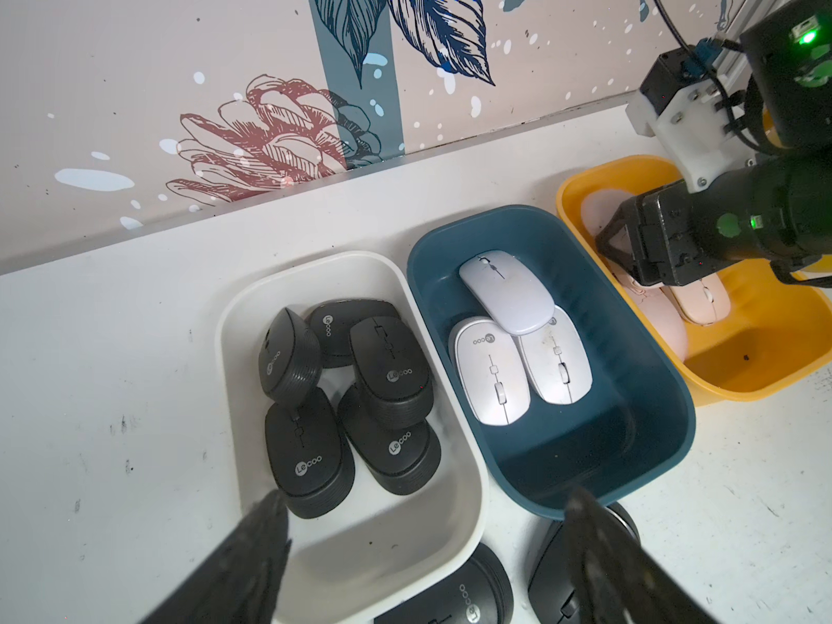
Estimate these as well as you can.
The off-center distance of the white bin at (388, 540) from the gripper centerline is 3 centimetres left.
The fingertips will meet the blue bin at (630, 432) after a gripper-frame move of 18 centimetres right, 14 centimetres down and 16 centimetres forward.
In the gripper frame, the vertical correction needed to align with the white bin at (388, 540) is 18 centimetres down.
